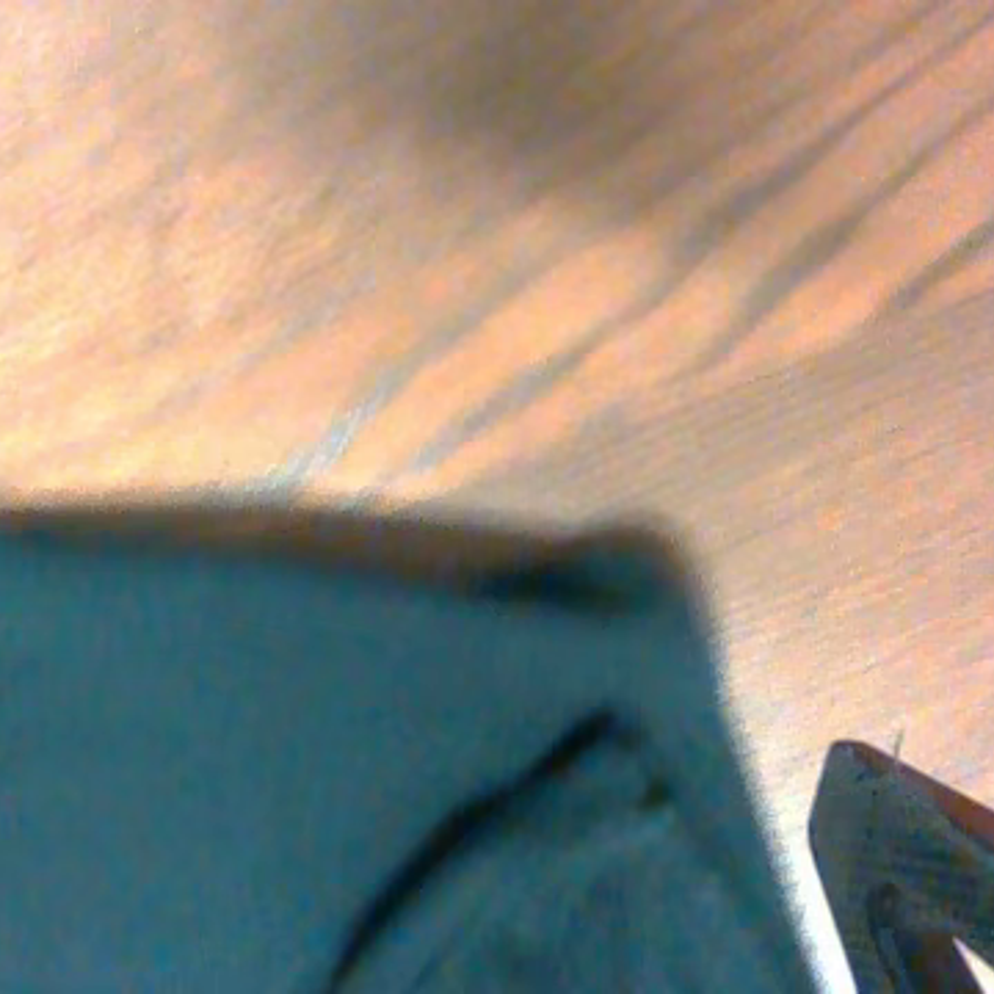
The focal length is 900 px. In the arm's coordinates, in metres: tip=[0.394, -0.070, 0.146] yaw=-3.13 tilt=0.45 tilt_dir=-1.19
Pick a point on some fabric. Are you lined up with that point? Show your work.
Fabric: pixel (238, 741)
Spot straight below the gripper: (467, 615)
Gap right in the image ≈ -0.066 m
Gap up in the image ≈ -0.040 m
Image right, in the arm's axes = (cos(yaw), sin(yaw)) = (cos(-3.13), sin(-3.13)) = (-1.000, -0.012)
Image up, in the arm's axes = (-sin(yaw), cos(yaw)) = (0.012, -1.000)
Move = gap right × image right + gap up × image up = -0.066 × (-1.000, -0.012) + (-0.040) × (0.012, -1.000) = (0.066, 0.041) m
New position = tip + move = (0.394, -0.070) + (0.066, 0.041) = (0.460, -0.029) m
Distance to move = √(0.066² + 0.041²) = 0.078 m
Lined up (within 0.02 m)? 0.078 ≥ 0.02, so no
